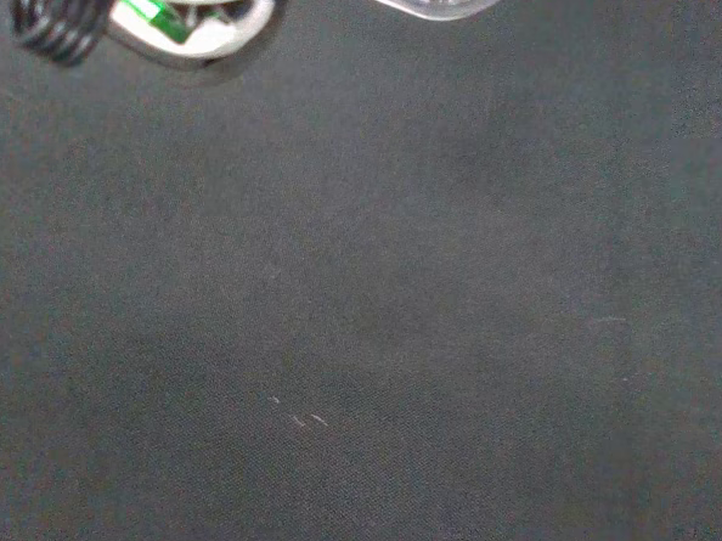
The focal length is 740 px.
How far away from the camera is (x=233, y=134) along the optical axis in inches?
10.47

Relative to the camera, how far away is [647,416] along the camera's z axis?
0.802 ft

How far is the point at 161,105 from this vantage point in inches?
10.50

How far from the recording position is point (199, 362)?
22.8 cm

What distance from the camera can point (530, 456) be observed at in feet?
0.762

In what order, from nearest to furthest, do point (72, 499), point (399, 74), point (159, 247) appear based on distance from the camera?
point (72, 499), point (159, 247), point (399, 74)

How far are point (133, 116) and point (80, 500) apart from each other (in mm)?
131

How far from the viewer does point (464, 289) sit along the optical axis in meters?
0.252

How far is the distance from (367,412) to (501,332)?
0.178 ft

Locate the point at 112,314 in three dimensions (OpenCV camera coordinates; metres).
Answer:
(-0.077, 0.014, 0.231)

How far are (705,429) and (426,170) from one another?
0.129 m

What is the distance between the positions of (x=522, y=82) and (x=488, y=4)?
0.039m

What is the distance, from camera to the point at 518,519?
22.4 centimetres

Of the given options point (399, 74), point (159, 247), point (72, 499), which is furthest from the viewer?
point (399, 74)

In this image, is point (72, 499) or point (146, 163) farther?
point (146, 163)

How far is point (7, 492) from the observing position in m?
0.206

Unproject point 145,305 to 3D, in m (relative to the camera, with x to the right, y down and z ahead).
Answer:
(-0.067, 0.011, 0.233)

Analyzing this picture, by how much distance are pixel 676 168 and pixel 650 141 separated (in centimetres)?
1.4

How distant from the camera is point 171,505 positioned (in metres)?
0.210

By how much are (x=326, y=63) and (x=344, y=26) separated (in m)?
0.021

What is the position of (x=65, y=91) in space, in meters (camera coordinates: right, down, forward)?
(-0.104, -0.063, 0.264)

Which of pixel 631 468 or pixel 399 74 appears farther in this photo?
pixel 399 74

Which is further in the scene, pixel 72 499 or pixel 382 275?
pixel 382 275
